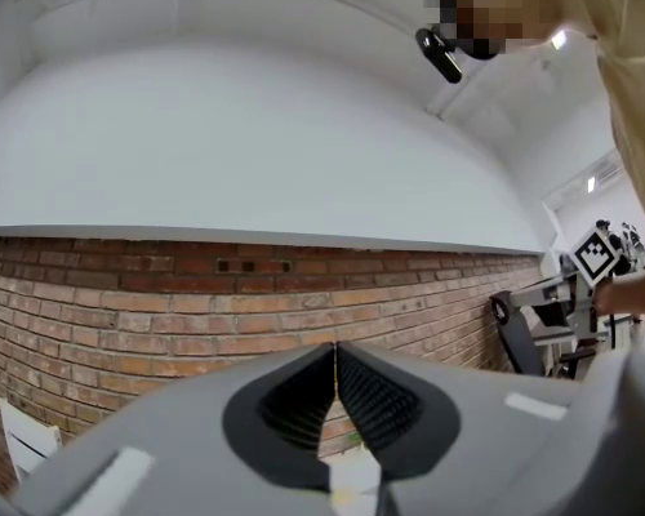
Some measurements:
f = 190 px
1. Answer this for the image: the spot at pixel 194,336 closer to the camera than the spot at pixel 386,238? Write 1 for yes and 0 for no.
1
2. Which one is more distant from the lens: the spot at pixel 182,249 or the spot at pixel 417,226?
spot at pixel 417,226
3. Give me the depth of the spot at pixel 170,276. Give it in inches. Number only.
19.2
4. Compute the depth of the spot at pixel 257,127 in camera coordinates. Give it in inches. Number only.
23.7
5. What is the true 3D distance from the spot at pixel 262,216 to the spot at pixel 257,127 (inches)? Number only.
15.3
6. Report the depth value at the spot at pixel 262,216. Give it in inches. Number only.
19.6
